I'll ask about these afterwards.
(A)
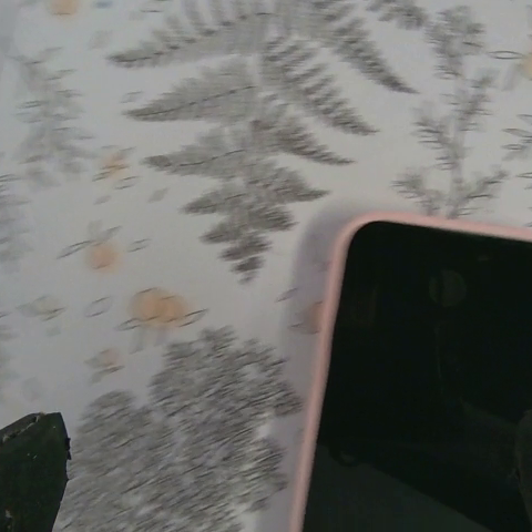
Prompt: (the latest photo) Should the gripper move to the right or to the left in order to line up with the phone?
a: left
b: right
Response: b

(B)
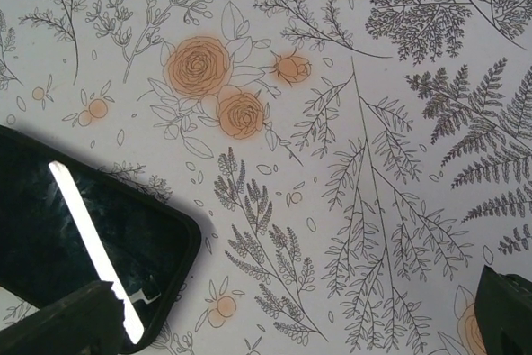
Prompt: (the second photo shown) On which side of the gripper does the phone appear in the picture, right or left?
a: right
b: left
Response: b

